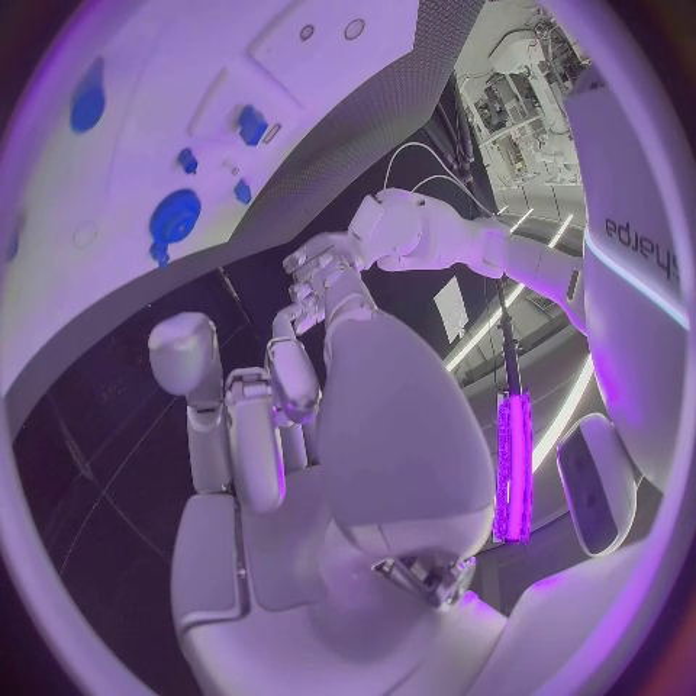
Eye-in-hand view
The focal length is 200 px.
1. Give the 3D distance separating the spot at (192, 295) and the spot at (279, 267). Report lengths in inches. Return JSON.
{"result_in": 17.2}
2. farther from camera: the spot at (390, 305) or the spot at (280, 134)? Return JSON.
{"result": "spot at (390, 305)"}
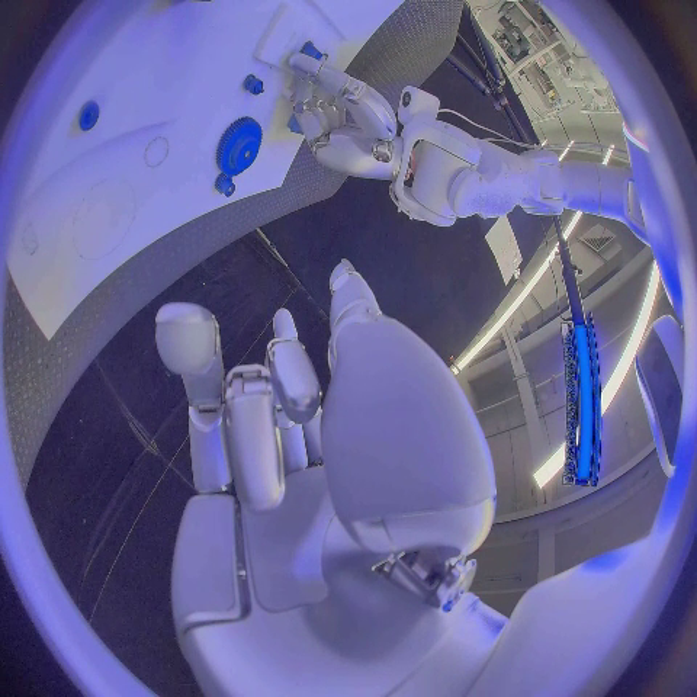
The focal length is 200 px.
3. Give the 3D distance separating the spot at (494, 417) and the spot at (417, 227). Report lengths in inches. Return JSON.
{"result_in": 103.3}
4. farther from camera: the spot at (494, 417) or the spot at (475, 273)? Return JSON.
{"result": "spot at (494, 417)"}
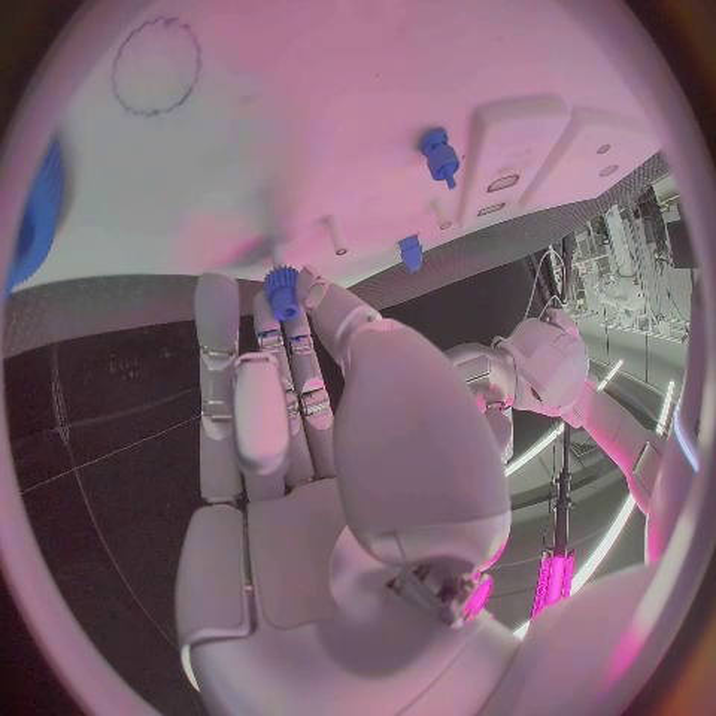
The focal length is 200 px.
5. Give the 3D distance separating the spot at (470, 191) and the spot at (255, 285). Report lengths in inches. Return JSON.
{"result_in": 7.0}
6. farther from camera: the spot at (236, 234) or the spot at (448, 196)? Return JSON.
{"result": "spot at (448, 196)"}
